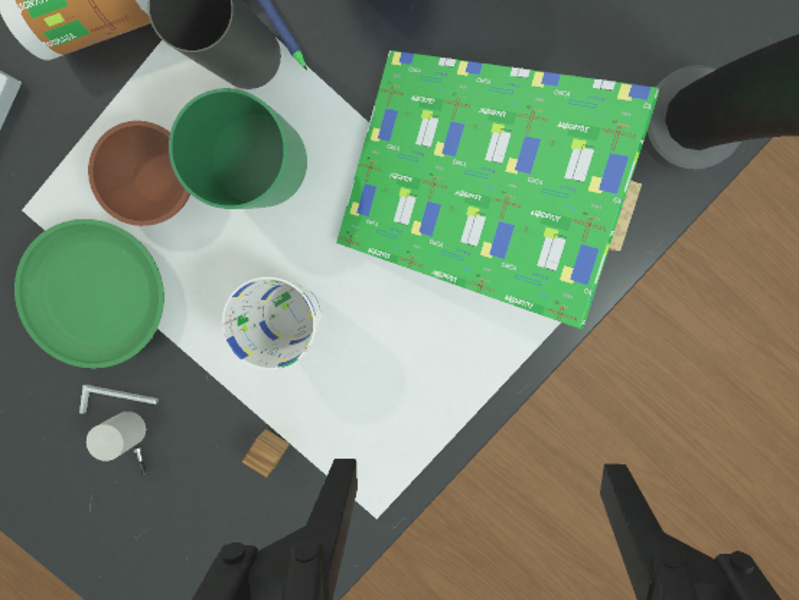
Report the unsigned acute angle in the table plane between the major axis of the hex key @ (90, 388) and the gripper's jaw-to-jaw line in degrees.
9 deg
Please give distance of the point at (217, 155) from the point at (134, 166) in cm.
8.0 centimeters
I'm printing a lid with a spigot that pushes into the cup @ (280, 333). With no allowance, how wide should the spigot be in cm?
7.3 centimeters
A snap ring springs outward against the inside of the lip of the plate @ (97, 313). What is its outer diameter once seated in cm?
12.9 centimeters
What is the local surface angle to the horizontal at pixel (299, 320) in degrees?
0 deg
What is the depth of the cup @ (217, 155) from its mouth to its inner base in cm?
6.7 centimeters
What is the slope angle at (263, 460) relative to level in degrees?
0 deg
